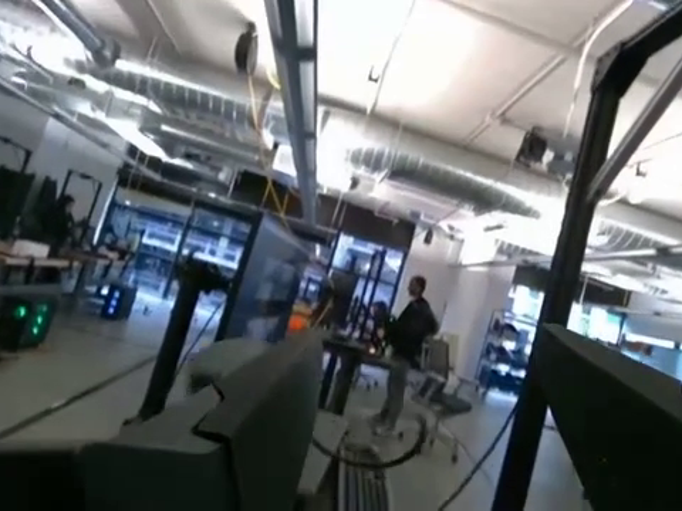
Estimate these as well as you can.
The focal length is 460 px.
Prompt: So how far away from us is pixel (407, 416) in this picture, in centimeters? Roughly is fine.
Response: About 457 centimeters.

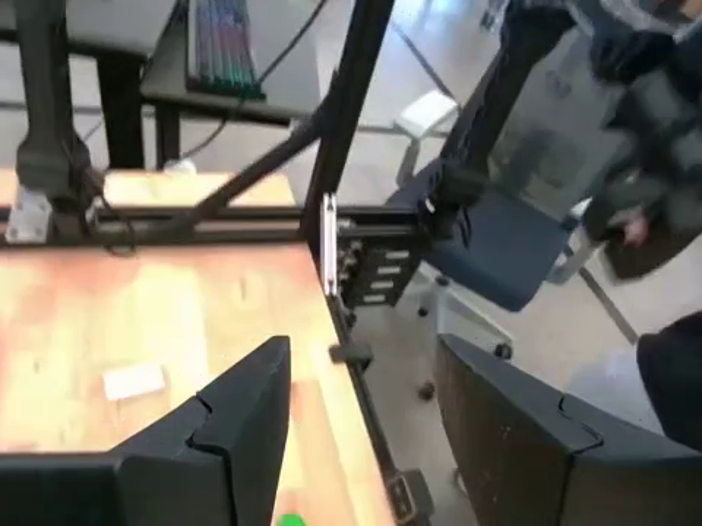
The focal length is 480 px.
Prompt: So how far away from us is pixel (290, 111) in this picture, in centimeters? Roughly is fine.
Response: About 93 centimeters.

